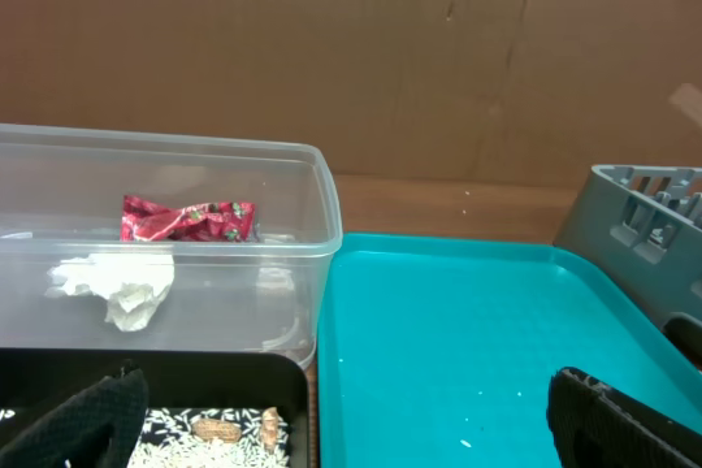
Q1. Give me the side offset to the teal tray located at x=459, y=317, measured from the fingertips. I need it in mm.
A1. right by 98

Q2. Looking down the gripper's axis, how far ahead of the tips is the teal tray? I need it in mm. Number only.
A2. 233

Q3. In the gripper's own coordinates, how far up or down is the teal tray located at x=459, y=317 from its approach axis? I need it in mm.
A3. down by 158

